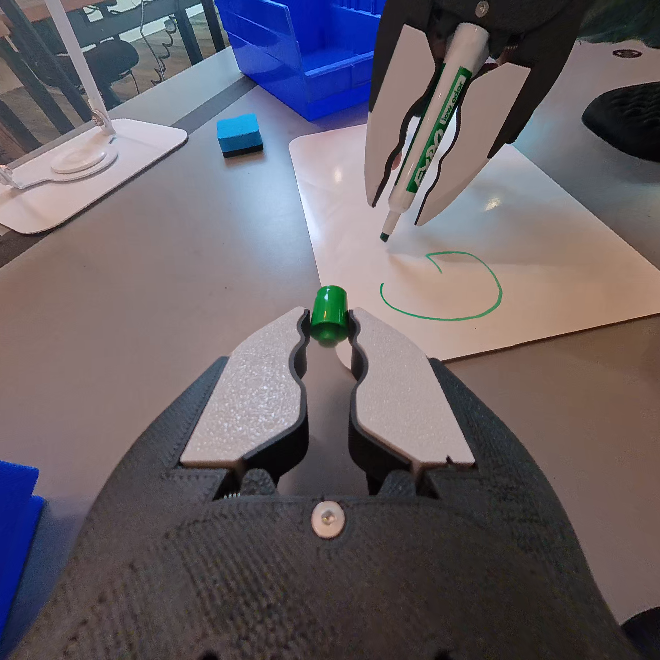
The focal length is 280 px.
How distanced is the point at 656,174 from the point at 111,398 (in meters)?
0.475

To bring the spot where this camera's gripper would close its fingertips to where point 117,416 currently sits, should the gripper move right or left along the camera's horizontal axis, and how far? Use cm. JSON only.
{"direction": "left", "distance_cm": 13.0}

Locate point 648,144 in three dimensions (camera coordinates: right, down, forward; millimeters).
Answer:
(295, -172, 257)

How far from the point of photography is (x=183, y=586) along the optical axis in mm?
42

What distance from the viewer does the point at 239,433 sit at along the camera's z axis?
0.069 metres

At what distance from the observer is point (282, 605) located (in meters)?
0.041

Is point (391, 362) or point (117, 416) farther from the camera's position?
point (117, 416)

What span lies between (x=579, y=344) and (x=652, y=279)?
0.274 feet

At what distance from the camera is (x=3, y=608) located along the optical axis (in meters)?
0.119

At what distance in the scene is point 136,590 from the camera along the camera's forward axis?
0.137ft

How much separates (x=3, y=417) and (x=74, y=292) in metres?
0.102

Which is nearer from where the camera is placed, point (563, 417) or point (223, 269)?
point (563, 417)

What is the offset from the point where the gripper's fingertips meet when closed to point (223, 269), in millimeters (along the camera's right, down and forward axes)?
(-88, -42, 86)

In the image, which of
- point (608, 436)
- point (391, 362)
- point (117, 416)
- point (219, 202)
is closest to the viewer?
point (391, 362)

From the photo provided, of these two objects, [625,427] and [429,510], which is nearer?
[429,510]

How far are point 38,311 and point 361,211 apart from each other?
280 mm

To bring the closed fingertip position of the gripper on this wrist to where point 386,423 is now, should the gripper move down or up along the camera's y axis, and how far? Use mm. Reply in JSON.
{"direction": "down", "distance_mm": 33}

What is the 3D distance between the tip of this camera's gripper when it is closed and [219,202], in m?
0.215

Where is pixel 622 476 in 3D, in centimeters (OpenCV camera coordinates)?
(14.0, 7.1, 13.3)

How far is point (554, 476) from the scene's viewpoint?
0.445ft

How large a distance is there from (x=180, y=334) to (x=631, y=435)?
0.274m

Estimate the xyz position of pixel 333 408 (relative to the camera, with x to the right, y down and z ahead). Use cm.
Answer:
(0.2, 4.6, 16.2)

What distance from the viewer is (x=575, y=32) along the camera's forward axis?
5.24 inches

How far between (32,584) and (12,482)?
53mm

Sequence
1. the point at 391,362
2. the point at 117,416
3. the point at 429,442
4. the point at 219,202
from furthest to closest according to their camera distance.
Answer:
1. the point at 219,202
2. the point at 117,416
3. the point at 391,362
4. the point at 429,442

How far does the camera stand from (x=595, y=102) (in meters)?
0.298

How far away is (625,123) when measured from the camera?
0.270m
